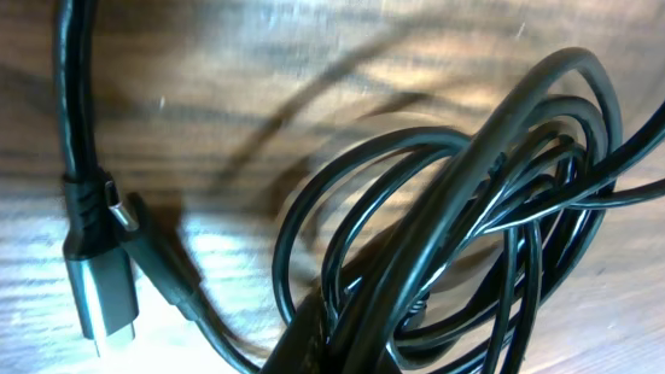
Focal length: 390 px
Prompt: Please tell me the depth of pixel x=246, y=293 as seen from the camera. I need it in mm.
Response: It's roughly 109 mm from the lens.

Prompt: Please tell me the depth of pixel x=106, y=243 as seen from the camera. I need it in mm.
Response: It's roughly 81 mm from the lens.

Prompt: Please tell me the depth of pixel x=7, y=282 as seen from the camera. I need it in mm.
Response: It's roughly 81 mm from the lens.

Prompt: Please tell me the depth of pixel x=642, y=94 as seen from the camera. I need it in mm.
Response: It's roughly 129 mm from the lens.

